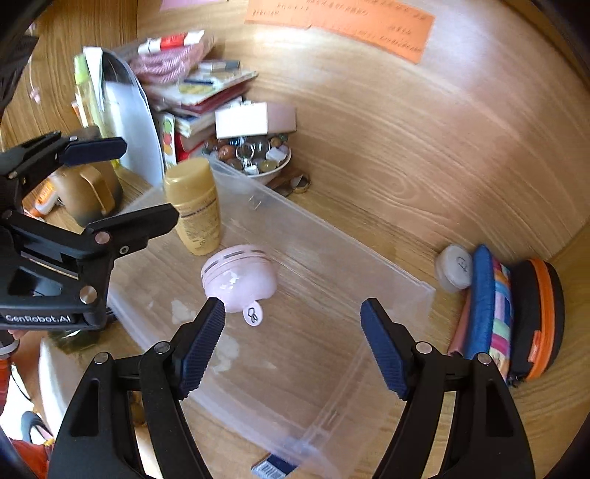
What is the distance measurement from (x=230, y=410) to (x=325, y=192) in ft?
0.958

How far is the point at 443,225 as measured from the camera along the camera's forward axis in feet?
0.862

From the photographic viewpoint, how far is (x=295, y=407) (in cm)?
16.5

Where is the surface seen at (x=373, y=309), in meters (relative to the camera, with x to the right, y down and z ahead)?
(0.038, 0.030, 0.097)

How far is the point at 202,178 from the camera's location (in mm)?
166

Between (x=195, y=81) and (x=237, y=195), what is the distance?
14.9 cm

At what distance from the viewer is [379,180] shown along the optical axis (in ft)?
0.886

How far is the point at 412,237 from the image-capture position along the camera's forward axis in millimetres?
300

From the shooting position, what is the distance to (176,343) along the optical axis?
0.073 metres

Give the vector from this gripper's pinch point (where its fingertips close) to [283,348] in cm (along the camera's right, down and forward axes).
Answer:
(-0.9, 5.9, 6.6)

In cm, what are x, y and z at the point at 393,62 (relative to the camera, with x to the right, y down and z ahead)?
(10.3, -18.5, 15.7)

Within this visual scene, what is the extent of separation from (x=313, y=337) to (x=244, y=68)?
33.3cm

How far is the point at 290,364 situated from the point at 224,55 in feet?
1.253

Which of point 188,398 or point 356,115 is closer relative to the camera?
point 188,398

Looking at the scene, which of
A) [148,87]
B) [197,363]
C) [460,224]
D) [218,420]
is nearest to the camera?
[197,363]

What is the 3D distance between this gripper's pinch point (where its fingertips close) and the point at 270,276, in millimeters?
47

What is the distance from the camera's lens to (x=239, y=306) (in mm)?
166

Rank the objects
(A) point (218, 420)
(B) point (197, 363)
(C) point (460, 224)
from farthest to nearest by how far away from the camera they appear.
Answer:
1. (C) point (460, 224)
2. (A) point (218, 420)
3. (B) point (197, 363)

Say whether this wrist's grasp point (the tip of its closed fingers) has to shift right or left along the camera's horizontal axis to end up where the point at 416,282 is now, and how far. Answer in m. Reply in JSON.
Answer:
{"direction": "right", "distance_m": 0.102}

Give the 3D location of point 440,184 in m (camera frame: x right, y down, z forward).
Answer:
(0.182, -0.074, 0.228)

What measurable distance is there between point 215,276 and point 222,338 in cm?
7.0

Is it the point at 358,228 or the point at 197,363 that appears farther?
the point at 358,228

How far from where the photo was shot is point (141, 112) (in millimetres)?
187

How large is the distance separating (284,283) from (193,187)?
0.426 feet

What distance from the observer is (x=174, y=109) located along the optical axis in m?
0.198

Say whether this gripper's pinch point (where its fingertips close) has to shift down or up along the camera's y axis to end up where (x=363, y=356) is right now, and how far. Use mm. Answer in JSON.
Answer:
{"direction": "down", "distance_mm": 74}

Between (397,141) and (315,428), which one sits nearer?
(315,428)
